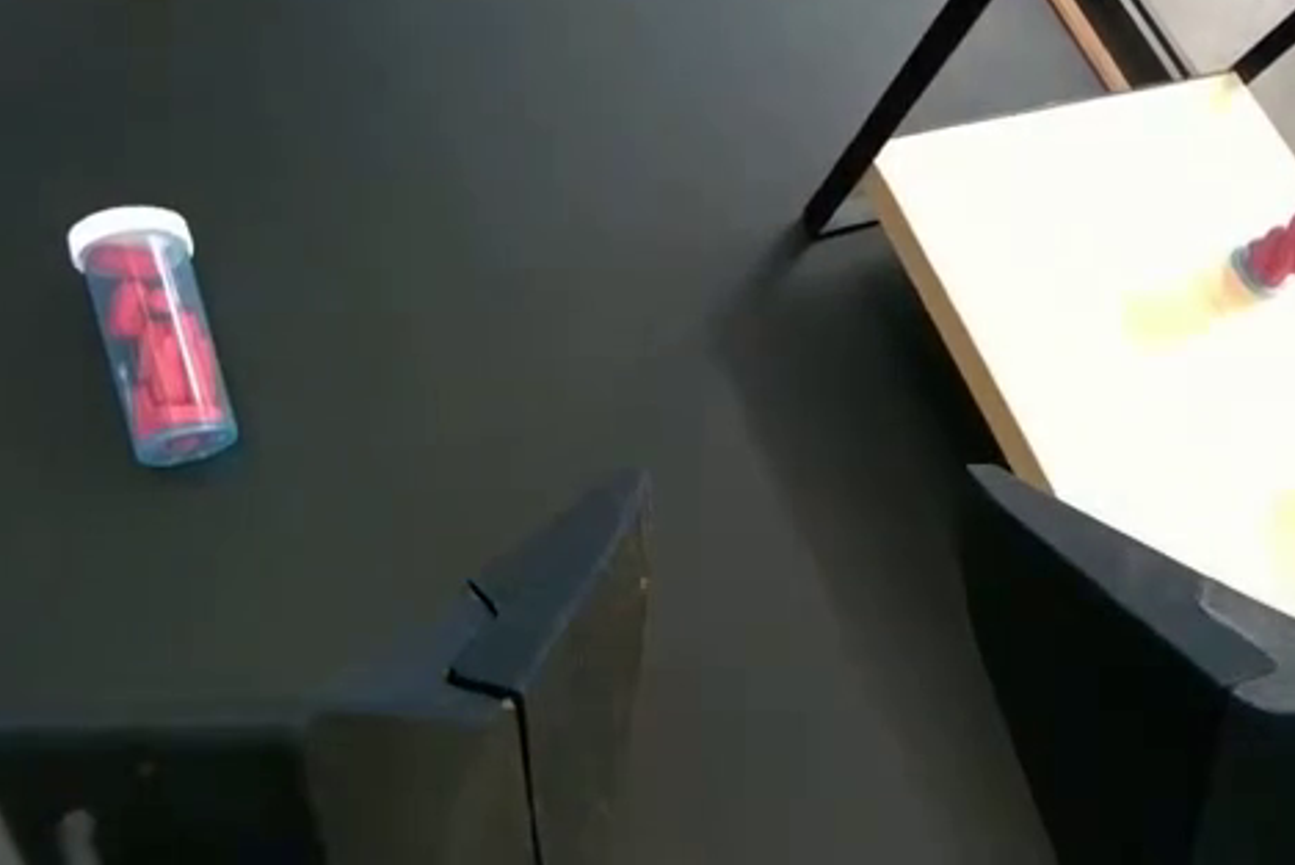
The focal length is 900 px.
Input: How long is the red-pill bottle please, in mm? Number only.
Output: 66
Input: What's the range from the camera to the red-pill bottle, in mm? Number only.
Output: 220
